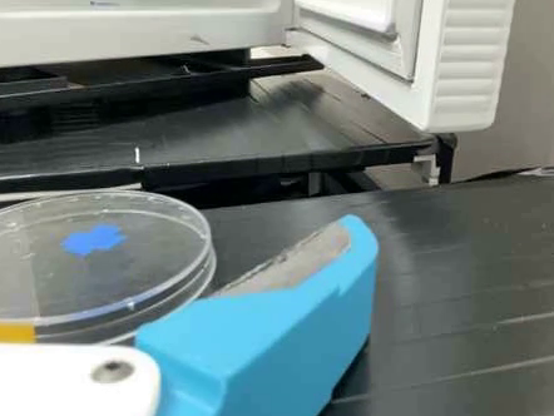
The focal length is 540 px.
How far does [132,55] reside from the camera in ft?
1.44

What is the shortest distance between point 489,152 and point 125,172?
0.933 ft

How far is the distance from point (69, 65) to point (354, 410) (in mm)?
374

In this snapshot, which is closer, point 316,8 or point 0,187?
point 0,187

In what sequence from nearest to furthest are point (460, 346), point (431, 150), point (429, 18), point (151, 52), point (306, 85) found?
point (460, 346) → point (429, 18) → point (431, 150) → point (151, 52) → point (306, 85)

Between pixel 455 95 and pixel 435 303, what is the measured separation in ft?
0.35

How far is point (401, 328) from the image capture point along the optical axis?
163mm

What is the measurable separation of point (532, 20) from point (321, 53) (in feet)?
0.53

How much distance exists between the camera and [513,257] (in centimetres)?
19.9

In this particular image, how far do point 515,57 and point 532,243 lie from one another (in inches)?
9.17

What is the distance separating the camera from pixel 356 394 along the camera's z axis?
0.14m

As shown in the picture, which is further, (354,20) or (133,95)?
(133,95)

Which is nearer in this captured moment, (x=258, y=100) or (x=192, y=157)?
(x=192, y=157)

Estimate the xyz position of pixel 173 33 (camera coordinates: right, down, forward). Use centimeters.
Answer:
(-8.7, -14.8, 45.6)

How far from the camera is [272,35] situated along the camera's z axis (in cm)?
53.3

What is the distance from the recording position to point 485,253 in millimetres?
203

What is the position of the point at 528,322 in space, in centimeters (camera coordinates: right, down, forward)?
(7.5, 3.4, 16.5)

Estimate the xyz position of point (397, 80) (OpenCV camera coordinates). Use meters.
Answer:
(0.062, -0.065, 0.274)

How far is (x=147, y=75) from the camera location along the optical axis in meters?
0.43

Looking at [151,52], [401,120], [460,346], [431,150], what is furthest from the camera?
[151,52]

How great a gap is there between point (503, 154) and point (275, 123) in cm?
18.1

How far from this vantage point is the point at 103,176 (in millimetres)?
308

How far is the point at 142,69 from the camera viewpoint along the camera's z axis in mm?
449
